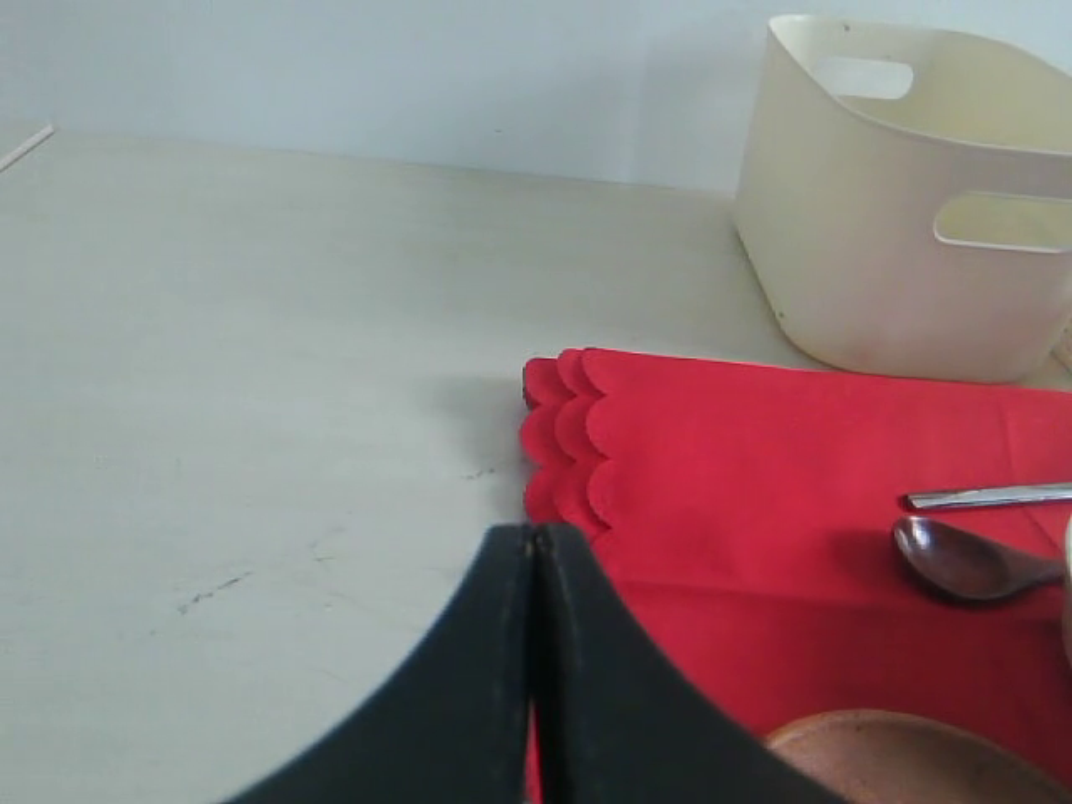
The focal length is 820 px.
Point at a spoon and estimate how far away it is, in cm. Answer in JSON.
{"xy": [974, 568], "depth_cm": 34.7}
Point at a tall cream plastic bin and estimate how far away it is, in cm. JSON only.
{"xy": [907, 221], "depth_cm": 40.9}
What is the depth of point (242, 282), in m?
0.50
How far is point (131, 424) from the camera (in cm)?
39.1
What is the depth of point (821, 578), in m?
0.34
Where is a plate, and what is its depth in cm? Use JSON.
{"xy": [876, 757], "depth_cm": 27.7}
